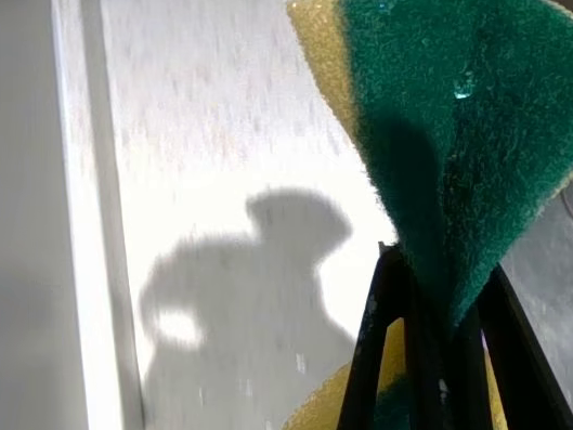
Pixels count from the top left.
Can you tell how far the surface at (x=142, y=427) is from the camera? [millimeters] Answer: 384
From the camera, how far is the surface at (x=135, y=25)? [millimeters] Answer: 454
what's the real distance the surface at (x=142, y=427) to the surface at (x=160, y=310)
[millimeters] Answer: 66
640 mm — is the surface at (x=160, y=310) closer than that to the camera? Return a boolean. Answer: True
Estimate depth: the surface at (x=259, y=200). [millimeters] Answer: 425
